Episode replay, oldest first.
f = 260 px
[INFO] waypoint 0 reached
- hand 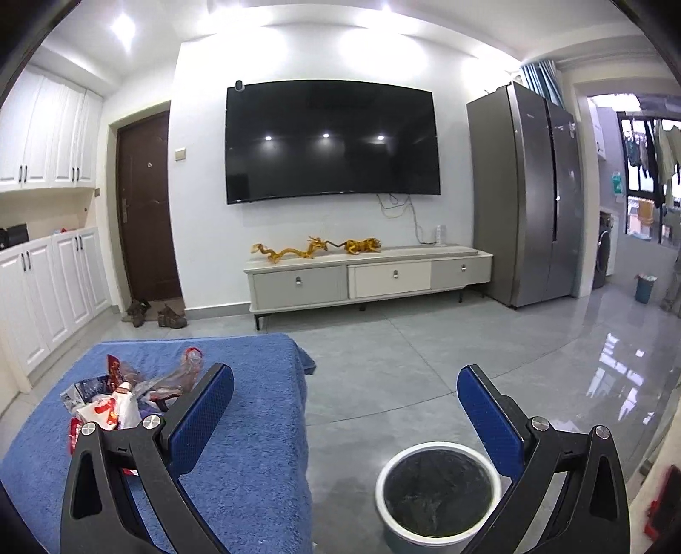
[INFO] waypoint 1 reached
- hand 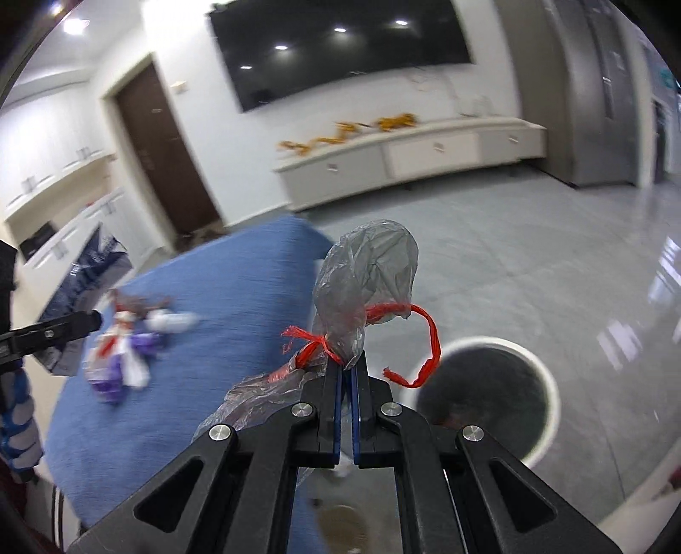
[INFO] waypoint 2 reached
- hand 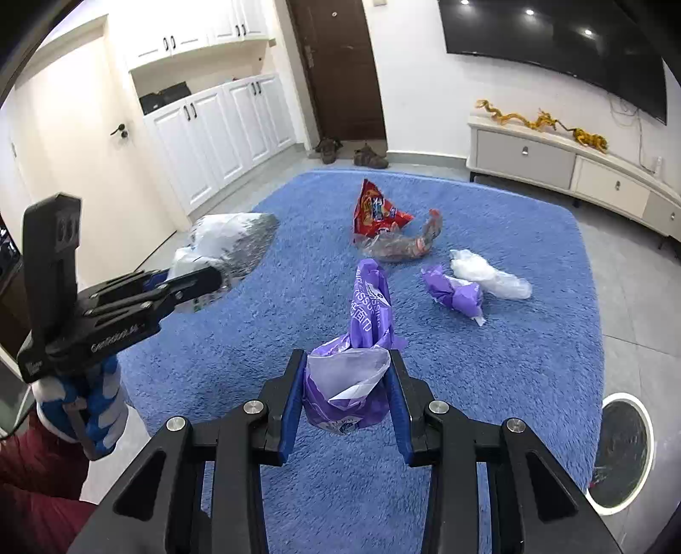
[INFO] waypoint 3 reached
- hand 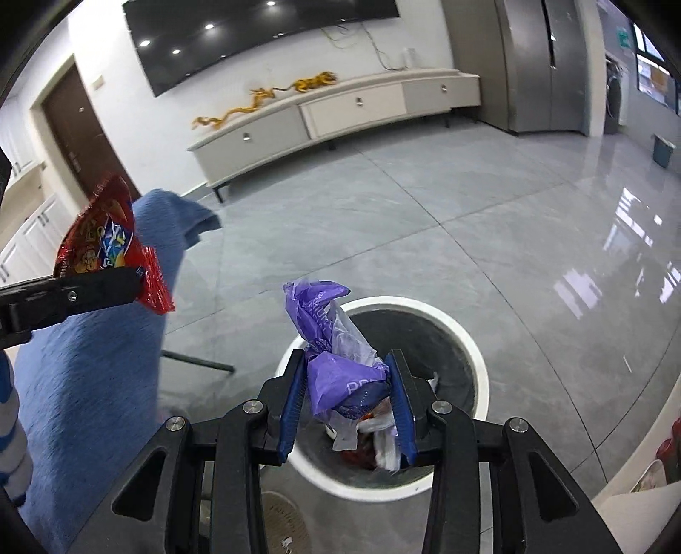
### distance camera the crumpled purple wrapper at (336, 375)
10 cm

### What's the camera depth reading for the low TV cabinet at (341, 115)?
121 cm

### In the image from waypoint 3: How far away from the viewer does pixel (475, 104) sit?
127 cm

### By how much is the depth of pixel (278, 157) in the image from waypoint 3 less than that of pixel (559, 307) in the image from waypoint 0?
39 cm

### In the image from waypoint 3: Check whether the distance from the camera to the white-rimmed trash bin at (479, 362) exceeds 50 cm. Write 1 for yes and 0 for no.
0

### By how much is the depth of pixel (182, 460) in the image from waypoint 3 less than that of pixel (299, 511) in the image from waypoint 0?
15 cm

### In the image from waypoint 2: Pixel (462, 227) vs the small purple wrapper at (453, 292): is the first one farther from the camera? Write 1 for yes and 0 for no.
1

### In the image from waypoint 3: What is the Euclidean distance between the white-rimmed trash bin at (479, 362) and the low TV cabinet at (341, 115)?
142 cm

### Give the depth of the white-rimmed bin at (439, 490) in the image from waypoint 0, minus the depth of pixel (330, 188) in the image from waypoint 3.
-65 cm

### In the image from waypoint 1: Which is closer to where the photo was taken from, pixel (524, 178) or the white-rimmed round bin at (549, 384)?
the white-rimmed round bin at (549, 384)

